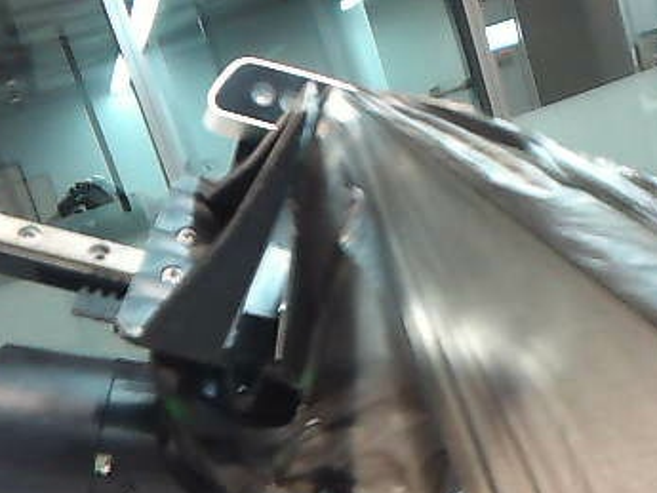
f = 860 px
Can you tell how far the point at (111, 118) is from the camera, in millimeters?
2912 mm
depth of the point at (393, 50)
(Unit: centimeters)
294.9 cm
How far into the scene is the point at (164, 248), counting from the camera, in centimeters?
25.9 cm
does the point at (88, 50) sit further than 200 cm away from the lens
Yes
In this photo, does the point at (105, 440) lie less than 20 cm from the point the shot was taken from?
No
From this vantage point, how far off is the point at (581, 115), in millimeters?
3019 mm
